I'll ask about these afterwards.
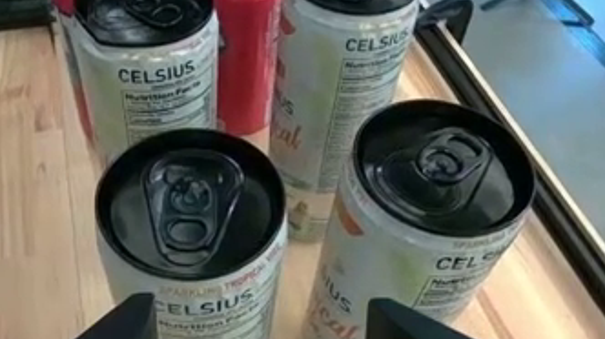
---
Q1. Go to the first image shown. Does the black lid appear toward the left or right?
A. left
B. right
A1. A

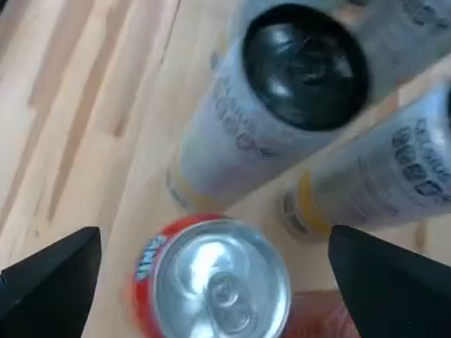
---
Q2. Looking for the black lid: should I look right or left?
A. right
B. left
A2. A

